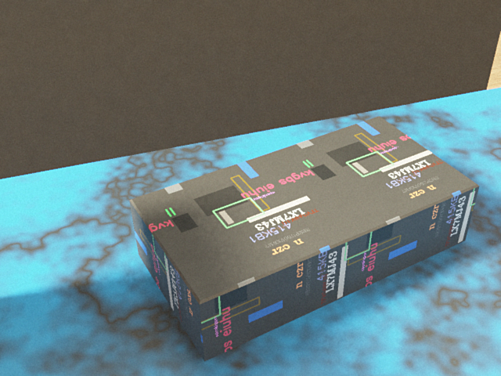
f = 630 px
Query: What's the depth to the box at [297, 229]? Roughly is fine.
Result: 245 millimeters
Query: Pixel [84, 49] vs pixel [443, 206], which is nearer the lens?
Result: Pixel [443, 206]
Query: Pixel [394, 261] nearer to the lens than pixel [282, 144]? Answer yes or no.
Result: Yes
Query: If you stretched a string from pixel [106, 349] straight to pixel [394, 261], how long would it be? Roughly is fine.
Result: 123 millimeters
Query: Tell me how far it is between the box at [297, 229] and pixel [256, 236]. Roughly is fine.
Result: 17 millimeters
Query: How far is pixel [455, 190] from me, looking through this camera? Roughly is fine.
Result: 263 millimeters
